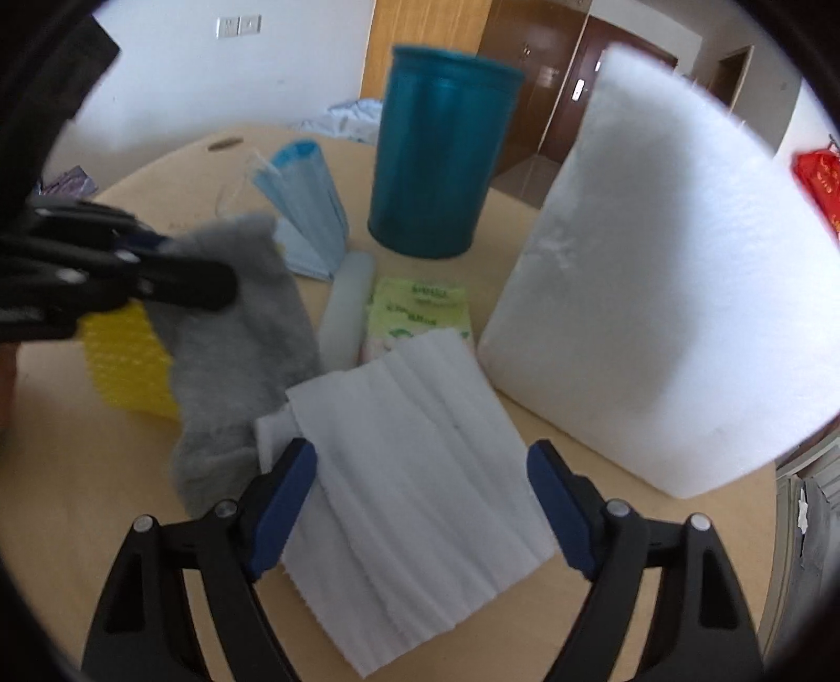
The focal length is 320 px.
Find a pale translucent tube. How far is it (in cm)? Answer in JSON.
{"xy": [347, 310], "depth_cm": 15.1}
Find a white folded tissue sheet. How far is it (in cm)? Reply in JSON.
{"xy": [415, 472], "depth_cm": 10.9}
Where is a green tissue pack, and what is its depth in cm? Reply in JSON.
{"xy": [418, 310], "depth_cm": 16.0}
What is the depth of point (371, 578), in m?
0.09
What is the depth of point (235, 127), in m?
0.33
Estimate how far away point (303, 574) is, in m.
0.08
